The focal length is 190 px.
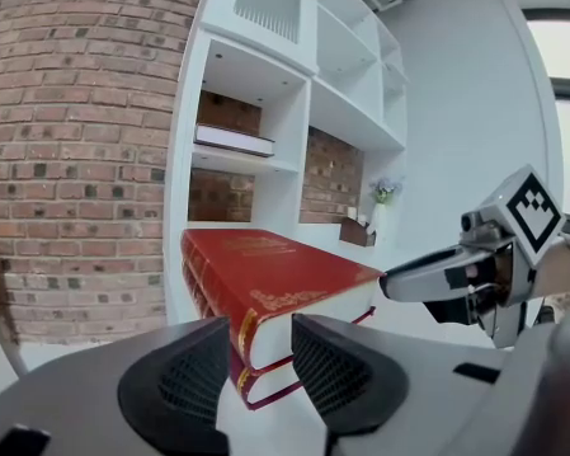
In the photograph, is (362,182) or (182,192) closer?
(182,192)

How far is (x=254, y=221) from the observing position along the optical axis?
0.630 metres

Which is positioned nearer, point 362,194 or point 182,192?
point 182,192

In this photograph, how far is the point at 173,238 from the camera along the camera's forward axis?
0.306 meters

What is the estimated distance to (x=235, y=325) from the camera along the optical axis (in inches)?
4.51

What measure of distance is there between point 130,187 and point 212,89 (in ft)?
1.271

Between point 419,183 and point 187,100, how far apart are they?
98.0 cm

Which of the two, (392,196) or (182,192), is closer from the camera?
(182,192)

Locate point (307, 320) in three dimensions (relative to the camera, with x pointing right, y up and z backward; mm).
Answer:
(14, -53, -103)

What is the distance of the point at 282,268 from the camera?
0.615ft

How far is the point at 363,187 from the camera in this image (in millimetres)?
1060

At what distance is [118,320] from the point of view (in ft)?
1.590

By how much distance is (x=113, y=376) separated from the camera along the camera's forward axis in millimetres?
40

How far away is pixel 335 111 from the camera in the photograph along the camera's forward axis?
60.5 cm

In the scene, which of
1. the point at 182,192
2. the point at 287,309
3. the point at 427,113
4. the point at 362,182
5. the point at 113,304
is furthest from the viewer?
the point at 362,182

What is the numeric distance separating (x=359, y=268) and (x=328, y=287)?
72 mm

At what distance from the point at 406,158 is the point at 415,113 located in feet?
0.778

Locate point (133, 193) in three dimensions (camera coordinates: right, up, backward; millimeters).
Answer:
(-457, 106, -473)

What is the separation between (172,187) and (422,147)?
3.423 feet

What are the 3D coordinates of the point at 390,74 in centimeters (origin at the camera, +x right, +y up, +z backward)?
(51.5, 71.8, -71.0)

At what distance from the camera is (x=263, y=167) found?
0.430 metres

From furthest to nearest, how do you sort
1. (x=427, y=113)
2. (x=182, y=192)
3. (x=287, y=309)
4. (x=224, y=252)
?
(x=427, y=113), (x=182, y=192), (x=224, y=252), (x=287, y=309)

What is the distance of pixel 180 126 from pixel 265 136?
34.0 centimetres
